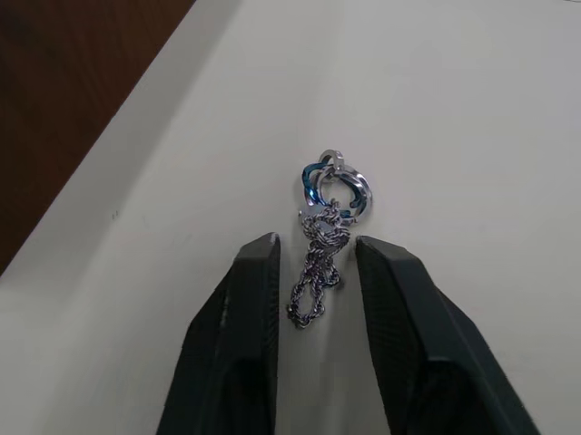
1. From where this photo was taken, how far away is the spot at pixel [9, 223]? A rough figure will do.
9 cm.
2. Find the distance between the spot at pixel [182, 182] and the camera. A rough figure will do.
11 cm.
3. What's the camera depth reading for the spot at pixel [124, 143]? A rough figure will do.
12 cm.
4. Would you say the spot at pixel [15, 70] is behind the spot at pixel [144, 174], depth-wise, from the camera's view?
No.
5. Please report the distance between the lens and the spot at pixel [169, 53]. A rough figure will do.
14 cm.
